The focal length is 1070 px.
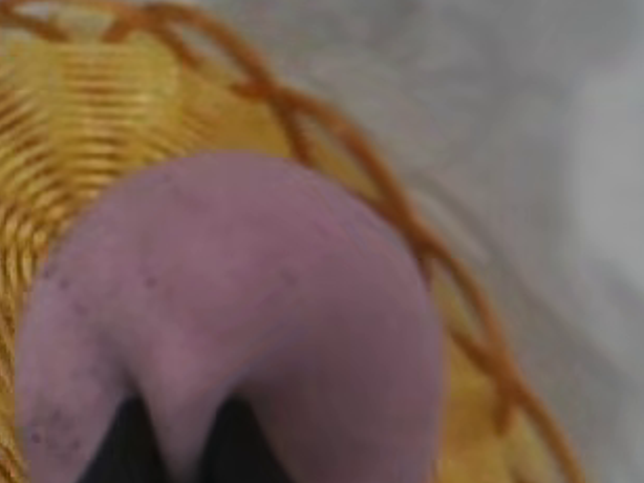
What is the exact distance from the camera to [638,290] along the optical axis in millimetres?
215

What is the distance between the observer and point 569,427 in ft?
0.742

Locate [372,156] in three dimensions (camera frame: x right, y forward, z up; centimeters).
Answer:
(1.0, 22.5, 1.8)

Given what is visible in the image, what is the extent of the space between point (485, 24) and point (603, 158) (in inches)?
1.38

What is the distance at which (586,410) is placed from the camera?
0.226m

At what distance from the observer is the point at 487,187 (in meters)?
0.222

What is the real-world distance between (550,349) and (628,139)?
4.4 centimetres

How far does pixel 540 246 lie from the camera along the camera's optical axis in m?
0.219

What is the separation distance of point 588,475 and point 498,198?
5.8cm

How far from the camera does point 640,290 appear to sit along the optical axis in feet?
0.705

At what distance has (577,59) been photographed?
0.706 ft

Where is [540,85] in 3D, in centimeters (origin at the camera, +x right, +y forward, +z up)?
(4.2, 21.8, 3.1)

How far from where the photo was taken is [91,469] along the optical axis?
10.2 centimetres

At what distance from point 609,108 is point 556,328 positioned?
0.044 meters
